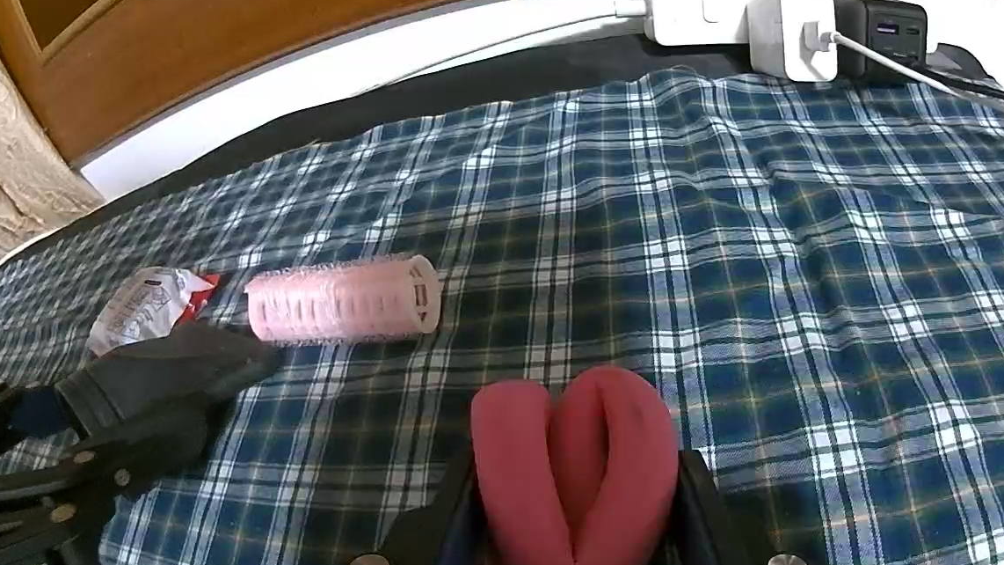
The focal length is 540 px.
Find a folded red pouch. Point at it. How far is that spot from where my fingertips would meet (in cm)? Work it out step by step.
Where the fingertips would meet: pixel (578, 472), depth ≈ 12.9 cm
Folded red pouch: pixel (577, 475), depth ≈ 10.4 cm
Ahead = object depth - fingertip depth = 10.4 - 12.9 = -2.5 cm
Right of the fingertips ≈ -0.1 cm
Down from the fingertips ≈ -0.6 cm
Distance = sqrt(ahead^2 + right^2 + down^2) = sqrt((-2.5)^2 + (-0.1)^2 + (-0.6)^2) = 2.6 cm
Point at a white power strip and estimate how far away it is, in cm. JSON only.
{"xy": [695, 8], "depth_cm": 24.6}
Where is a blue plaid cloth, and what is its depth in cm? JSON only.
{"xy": [879, 342], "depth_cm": 14.1}
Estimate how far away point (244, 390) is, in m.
0.17
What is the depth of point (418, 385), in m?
0.16
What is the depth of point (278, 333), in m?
0.17
